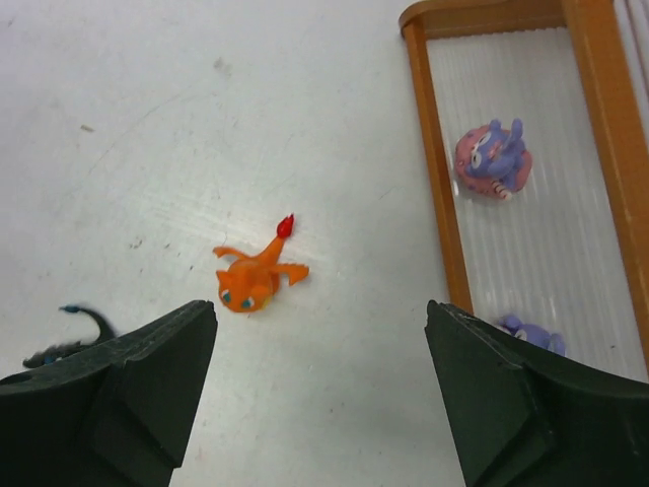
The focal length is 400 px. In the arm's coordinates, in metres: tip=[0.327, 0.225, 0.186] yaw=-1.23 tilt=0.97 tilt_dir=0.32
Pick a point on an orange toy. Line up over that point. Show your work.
Orange toy: at (248, 284)
Spot straight below the gripper: (311, 287)
Gap right in the image ≈ -0.043 m
Gap up in the image ≈ 0.002 m
Image right, in the arm's axes = (cos(yaw), sin(yaw)) = (cos(-1.23), sin(-1.23)) = (0.334, -0.942)
Image up, in the arm's axes = (-sin(yaw), cos(yaw)) = (0.942, 0.334)
Move = gap right × image right + gap up × image up = -0.043 × (0.334, -0.942) + 0.002 × (0.942, 0.334) = (-0.012, 0.041) m
Goal = tip + move = (0.327, 0.225) + (-0.012, 0.041) = (0.315, 0.266) m
Length of the move = √((-0.012)² + 0.041²) = 0.043 m
Lined up already (within 0.02 m)? 0.043 ≥ 0.02, so no
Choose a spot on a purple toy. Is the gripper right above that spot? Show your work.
Purple toy: at (555, 340)
Spot straight below the gripper: (311, 287)
Gap right in the image ≈ 0.170 m
Gap up in the image ≈ -0.036 m
Image right, in the arm's axes = (cos(yaw), sin(yaw)) = (cos(-1.23), sin(-1.23)) = (0.334, -0.942)
Image up, in the arm's axes = (-sin(yaw), cos(yaw)) = (0.942, 0.334)
Move = gap right × image right + gap up × image up = 0.170 × (0.334, -0.942) + (-0.036) × (0.942, 0.334) = (0.023, -0.172) m
Goal = tip + move = (0.327, 0.225) + (0.023, -0.172) = (0.350, 0.053) m
Length of the move = √(0.023² + (-0.172)²) = 0.174 m
Lined up (within 0.02 m)? 0.174 ≥ 0.02, so no
